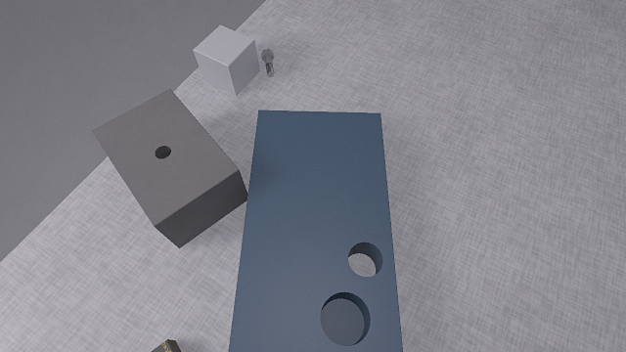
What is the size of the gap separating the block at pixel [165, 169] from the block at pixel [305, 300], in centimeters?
About 0.4 cm
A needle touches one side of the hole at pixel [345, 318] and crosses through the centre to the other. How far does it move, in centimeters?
About 3.4 cm
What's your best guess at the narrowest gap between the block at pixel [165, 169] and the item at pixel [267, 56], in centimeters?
About 9.9 cm
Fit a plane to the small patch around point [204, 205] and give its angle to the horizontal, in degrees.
About 90°
